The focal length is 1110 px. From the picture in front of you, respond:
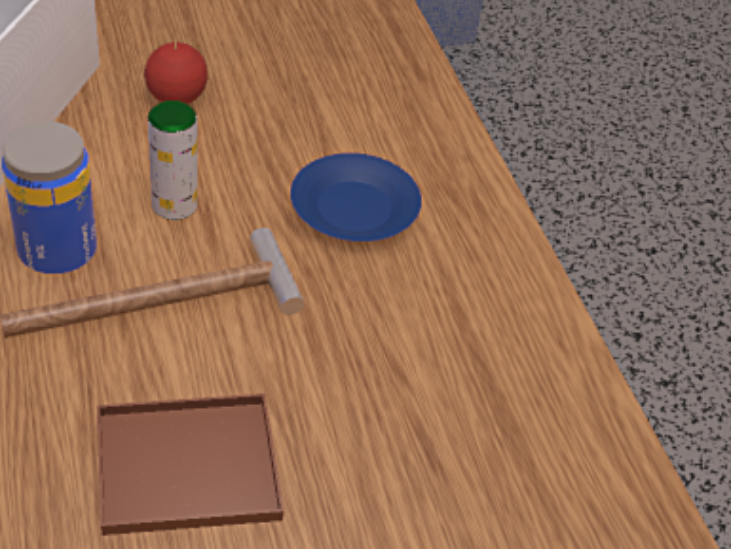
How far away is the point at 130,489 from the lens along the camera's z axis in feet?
3.29

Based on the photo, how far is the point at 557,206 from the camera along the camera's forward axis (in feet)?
8.77

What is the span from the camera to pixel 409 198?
1310mm

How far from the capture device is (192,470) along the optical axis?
1.03 metres

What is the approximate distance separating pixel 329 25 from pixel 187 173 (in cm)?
44.1

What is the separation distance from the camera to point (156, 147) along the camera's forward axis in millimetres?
1190

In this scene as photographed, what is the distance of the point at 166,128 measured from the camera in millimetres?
1170

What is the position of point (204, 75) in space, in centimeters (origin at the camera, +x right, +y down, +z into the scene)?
(-20.0, -24.7, 138.4)

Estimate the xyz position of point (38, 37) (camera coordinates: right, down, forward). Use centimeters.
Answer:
(-37.7, -27.6, 127.1)

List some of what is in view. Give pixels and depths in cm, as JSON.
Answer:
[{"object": "plate", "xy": [356, 196], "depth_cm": 131.9}, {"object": "can", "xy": [173, 160], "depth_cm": 119.8}, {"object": "jar", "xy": [50, 196], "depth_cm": 110.2}, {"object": "tray", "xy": [187, 464], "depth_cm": 103.0}]

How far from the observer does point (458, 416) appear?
1.11 metres

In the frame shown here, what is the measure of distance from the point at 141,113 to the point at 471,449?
24.39 inches

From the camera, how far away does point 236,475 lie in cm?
102.8
